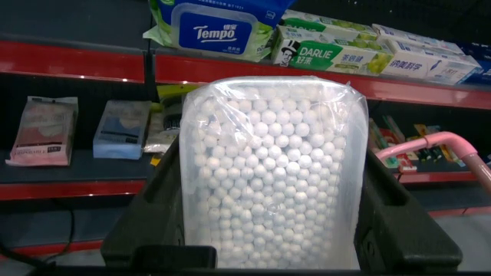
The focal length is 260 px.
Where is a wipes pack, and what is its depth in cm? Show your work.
Location: (118, 138)
Edge pixels: (99, 125), (143, 133)
Size in pixels = √((143 − 99)² + (133 − 125)²) = 45 px
True size ≈ 11.9 cm
Distance = focal length × true size ÷ size in pixels = 260 × 11.9 ÷ 45 = 68.8 cm
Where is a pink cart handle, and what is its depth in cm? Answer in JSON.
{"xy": [442, 138], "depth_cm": 51.6}
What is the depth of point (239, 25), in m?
0.344
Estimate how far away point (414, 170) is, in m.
0.954
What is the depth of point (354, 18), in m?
0.659
